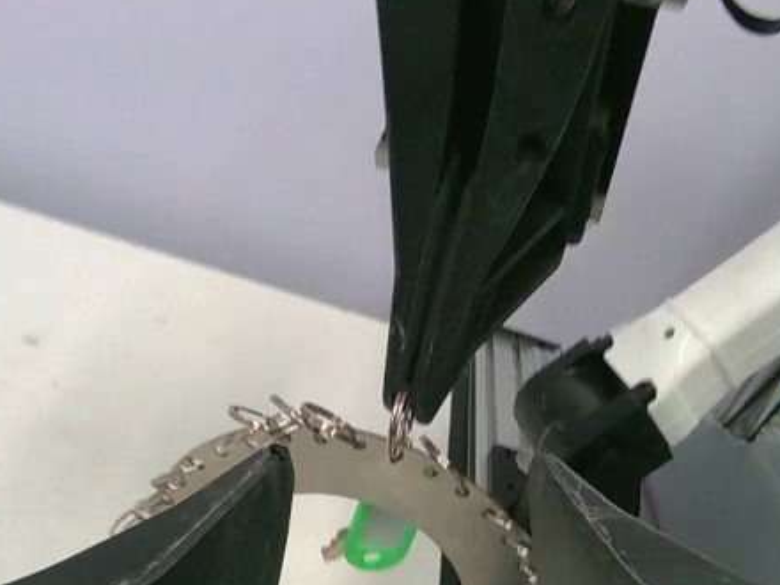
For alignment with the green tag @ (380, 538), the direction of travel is left.
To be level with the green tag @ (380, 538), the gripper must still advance 21 millimeters.
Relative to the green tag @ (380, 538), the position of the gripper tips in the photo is higher.
